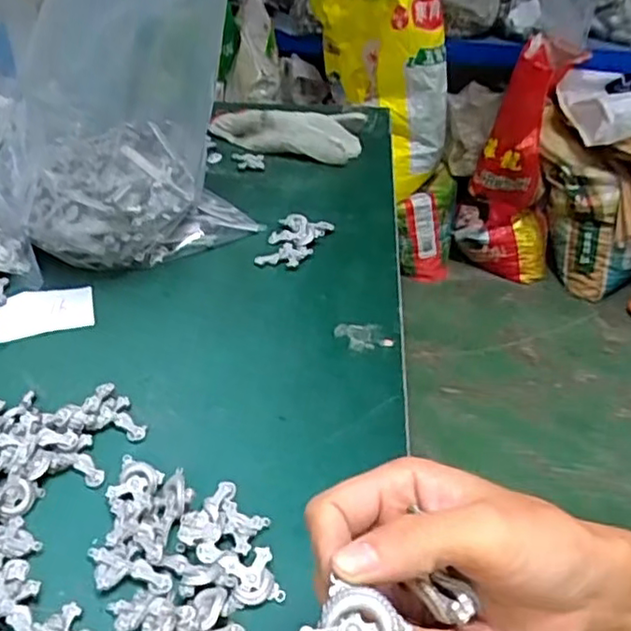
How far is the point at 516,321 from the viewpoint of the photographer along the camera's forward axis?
66.60 inches

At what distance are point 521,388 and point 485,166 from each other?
0.609m

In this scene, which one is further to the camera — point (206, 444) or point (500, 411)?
point (500, 411)

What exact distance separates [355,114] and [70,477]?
0.552 metres

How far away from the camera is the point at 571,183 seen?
1721 millimetres

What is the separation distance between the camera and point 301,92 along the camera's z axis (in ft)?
5.926

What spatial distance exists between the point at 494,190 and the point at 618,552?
160.8cm

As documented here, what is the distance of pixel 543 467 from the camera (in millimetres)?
1286

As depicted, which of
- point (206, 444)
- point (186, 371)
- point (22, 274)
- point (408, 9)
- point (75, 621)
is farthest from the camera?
point (408, 9)

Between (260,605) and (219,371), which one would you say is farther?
(219,371)

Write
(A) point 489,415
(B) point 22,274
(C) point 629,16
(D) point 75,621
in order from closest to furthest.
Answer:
(D) point 75,621 < (B) point 22,274 < (A) point 489,415 < (C) point 629,16

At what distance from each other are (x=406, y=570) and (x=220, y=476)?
0.213 m

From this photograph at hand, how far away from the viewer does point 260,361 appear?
18.86 inches

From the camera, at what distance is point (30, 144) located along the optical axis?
22.02 inches

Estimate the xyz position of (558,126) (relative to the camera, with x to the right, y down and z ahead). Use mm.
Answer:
(674, -524, 1803)

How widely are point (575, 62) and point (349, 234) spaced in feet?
4.671

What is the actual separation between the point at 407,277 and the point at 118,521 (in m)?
1.555

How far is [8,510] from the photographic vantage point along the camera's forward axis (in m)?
0.360

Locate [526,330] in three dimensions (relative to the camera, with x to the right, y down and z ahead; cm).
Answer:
(54.4, 3.9, 166.6)

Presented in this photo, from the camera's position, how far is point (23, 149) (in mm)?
559

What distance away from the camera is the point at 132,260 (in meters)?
0.564

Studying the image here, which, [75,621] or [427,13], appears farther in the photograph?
[427,13]

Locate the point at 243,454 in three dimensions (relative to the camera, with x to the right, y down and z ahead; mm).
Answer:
(-46, 89, 404)
